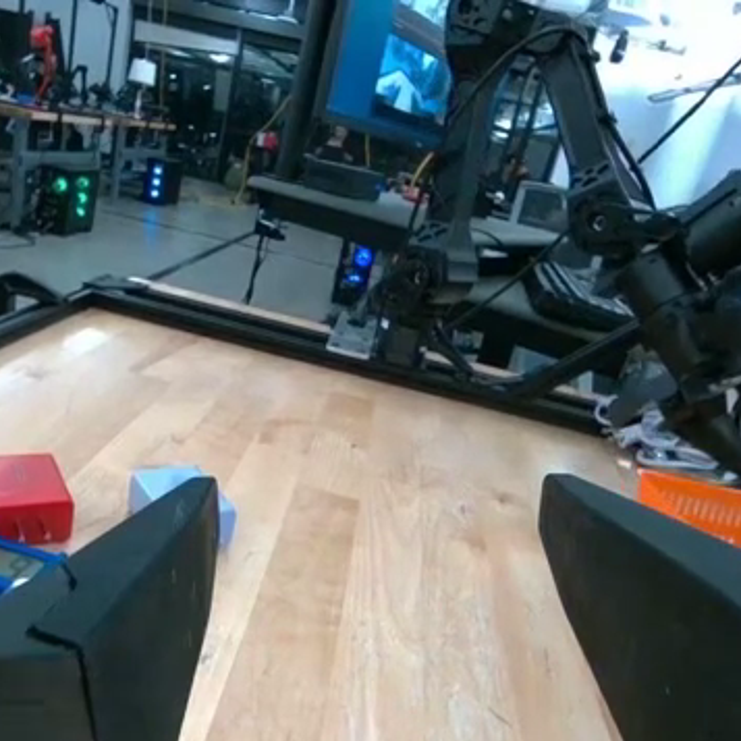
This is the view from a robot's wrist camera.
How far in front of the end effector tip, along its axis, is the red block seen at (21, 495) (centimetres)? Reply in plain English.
The forward distance from the fingertips along the gripper's pointing direction to the red block seen at (21, 495) is 22.6 centimeters.
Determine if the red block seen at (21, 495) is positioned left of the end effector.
Yes
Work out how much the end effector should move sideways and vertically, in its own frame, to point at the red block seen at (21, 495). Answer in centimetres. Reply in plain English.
The sideways and vertical offset from the gripper's axis to the red block seen at (21, 495) is 17.1 centimeters to the left and 12.8 centimeters down.
